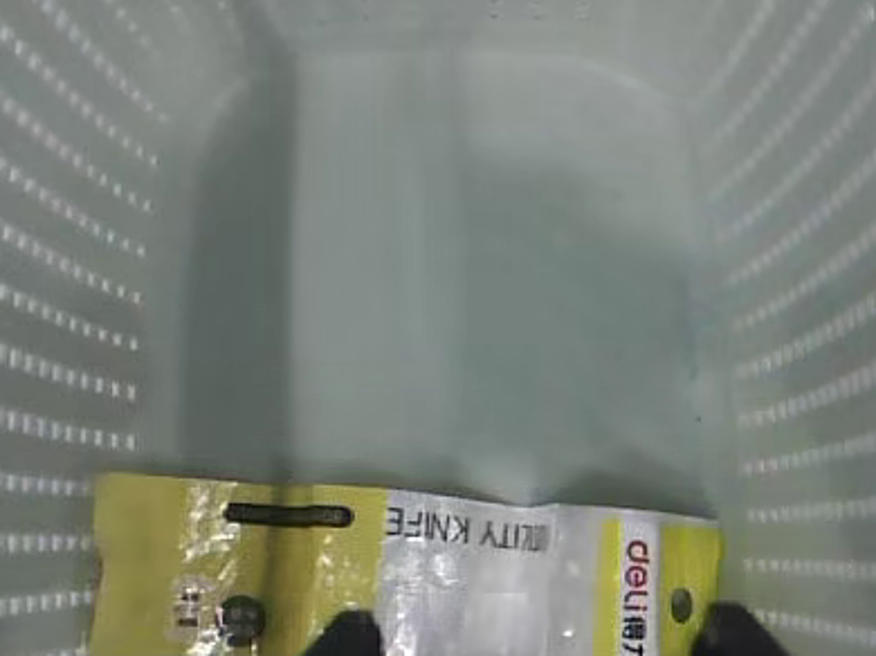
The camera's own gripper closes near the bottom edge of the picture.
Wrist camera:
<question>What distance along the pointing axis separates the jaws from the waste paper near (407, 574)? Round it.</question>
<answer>roughly 4 inches</answer>
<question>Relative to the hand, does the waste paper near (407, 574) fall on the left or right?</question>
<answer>left</answer>
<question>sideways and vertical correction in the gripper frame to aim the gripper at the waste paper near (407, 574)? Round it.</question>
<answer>1 inch left and 2 inches down</answer>
